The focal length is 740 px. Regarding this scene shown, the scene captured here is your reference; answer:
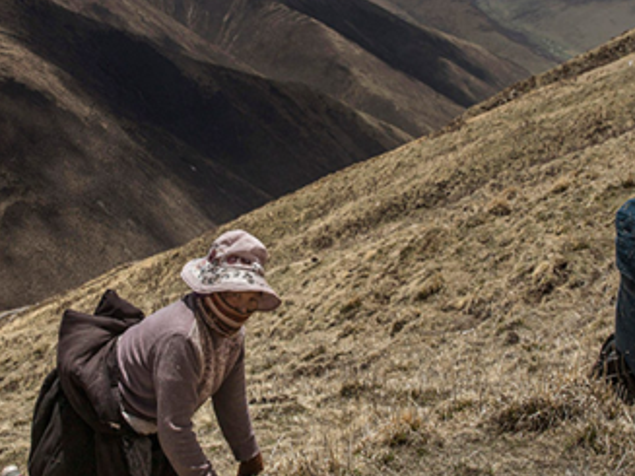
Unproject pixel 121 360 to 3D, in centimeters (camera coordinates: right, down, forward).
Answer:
(-102, 64, 376)

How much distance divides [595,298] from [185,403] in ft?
18.3

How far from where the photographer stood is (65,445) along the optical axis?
12.5ft

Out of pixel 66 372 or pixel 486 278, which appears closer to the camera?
pixel 66 372

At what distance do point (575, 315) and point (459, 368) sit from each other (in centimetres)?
161

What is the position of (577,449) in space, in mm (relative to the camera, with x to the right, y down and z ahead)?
(1287, 1059, 3791)

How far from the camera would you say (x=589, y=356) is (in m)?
5.59

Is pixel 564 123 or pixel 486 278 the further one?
pixel 564 123

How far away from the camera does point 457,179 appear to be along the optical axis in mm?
17014

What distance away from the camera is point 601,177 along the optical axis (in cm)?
1166

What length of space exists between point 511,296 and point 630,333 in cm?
455

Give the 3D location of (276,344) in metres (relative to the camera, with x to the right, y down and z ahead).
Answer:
(-0.59, 1.53, 10.50)

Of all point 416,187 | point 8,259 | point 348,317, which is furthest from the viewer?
point 8,259

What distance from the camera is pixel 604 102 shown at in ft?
58.3

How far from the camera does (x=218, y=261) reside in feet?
11.6

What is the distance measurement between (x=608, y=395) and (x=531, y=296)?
440cm

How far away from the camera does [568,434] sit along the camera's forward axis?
396 cm

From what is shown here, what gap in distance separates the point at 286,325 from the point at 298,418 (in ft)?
17.6

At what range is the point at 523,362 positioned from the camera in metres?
6.22

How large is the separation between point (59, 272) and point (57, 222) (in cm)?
681

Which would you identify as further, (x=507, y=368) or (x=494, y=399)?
(x=507, y=368)

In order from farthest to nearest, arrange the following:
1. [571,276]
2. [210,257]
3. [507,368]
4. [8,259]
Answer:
[8,259] > [571,276] > [507,368] > [210,257]

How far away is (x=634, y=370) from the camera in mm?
4382
